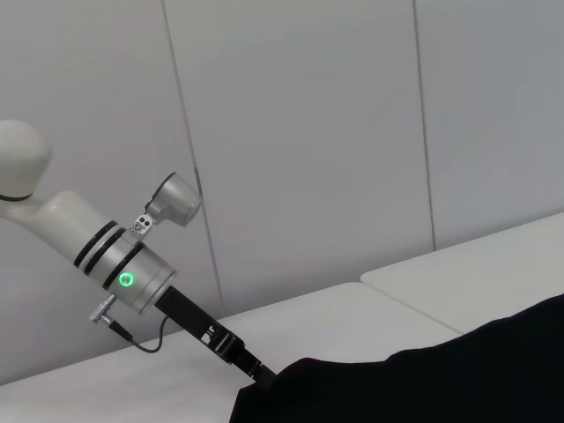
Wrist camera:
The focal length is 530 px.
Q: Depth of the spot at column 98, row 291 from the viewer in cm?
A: 79.7
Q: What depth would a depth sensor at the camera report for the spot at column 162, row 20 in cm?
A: 75.2
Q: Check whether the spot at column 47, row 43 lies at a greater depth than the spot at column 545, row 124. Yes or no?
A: no
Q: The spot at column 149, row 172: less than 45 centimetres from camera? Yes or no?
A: no
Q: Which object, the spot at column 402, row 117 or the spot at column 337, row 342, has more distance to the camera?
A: spot at column 402, row 117
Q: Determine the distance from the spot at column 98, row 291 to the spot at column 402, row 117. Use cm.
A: 55.7
